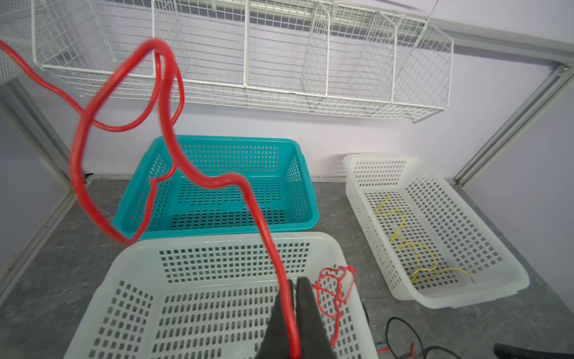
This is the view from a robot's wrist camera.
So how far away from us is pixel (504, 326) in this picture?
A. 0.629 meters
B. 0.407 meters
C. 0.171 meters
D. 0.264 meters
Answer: B
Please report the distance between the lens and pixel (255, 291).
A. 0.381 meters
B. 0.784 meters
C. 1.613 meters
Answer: A
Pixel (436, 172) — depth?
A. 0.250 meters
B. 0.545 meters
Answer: B
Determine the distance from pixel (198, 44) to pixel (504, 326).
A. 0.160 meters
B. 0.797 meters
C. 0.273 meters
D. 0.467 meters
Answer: B
